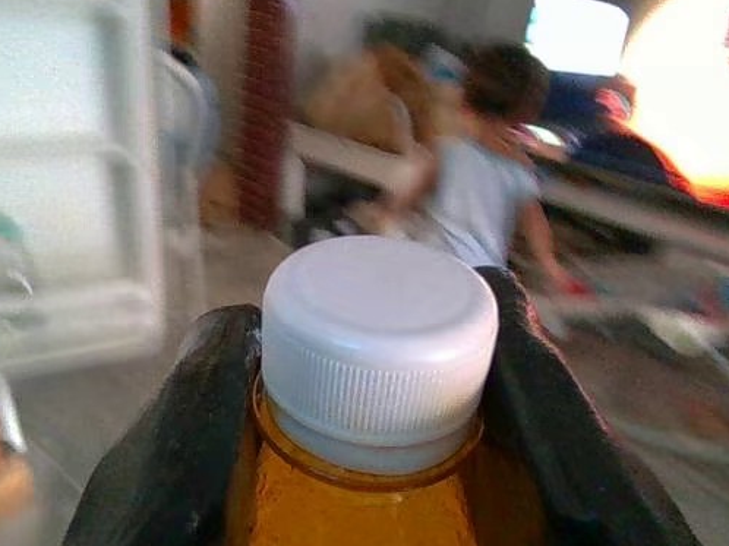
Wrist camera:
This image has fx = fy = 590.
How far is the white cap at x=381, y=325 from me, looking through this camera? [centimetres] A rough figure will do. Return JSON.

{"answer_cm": 7}

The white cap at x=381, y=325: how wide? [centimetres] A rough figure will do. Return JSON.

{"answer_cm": 3}

